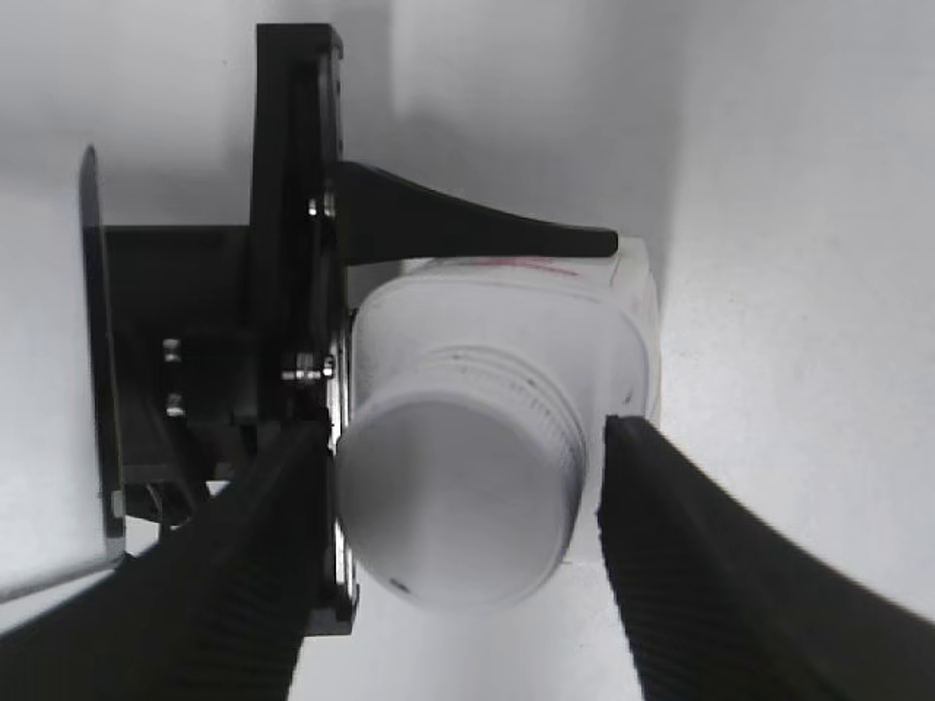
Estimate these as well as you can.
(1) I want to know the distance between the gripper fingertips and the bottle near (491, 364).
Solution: 19 mm.
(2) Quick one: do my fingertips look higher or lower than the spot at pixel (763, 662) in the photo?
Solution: Higher.
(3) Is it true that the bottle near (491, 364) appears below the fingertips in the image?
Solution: No.
